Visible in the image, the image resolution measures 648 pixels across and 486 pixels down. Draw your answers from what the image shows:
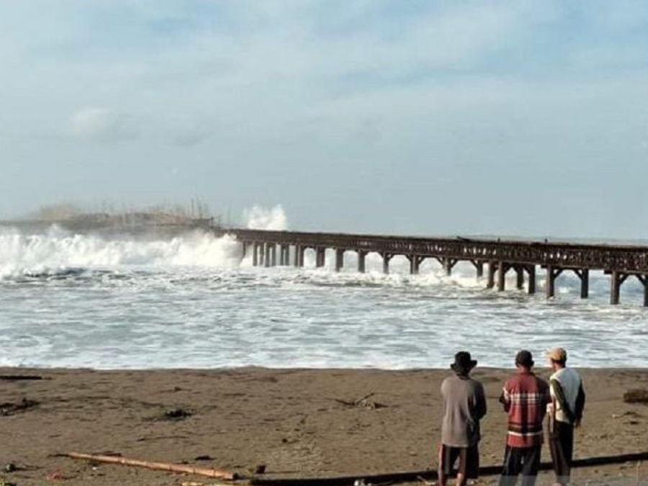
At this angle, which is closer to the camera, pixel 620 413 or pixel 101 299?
pixel 620 413

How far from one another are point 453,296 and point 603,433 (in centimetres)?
2867

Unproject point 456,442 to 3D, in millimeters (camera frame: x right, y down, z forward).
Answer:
(1211, 1828, 8791)

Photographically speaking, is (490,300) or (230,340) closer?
(230,340)

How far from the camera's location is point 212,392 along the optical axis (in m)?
15.9

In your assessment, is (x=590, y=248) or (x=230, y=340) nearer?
(x=230, y=340)

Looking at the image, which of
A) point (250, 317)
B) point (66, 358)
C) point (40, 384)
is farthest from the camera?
point (250, 317)

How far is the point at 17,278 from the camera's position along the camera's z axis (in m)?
53.3

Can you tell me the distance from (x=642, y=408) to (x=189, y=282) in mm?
38168

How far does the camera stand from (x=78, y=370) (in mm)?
18271

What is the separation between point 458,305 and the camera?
35.6 m

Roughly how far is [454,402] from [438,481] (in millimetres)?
864

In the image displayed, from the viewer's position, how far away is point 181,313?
3072cm

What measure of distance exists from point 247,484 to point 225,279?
45229mm

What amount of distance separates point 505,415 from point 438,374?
4.08 m

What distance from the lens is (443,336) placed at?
81.3 ft

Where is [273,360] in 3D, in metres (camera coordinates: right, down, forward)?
(-1.07, 2.47, 20.22)

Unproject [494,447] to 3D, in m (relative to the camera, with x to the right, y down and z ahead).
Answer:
(2.07, 2.49, 11.68)

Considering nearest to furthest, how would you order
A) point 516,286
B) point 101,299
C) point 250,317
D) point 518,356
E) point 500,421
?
point 518,356, point 500,421, point 250,317, point 101,299, point 516,286

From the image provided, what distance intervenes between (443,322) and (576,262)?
1526 centimetres

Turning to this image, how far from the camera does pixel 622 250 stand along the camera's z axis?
3929cm

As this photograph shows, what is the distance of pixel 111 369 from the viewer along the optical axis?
18534 mm

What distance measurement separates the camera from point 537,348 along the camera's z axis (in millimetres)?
22790
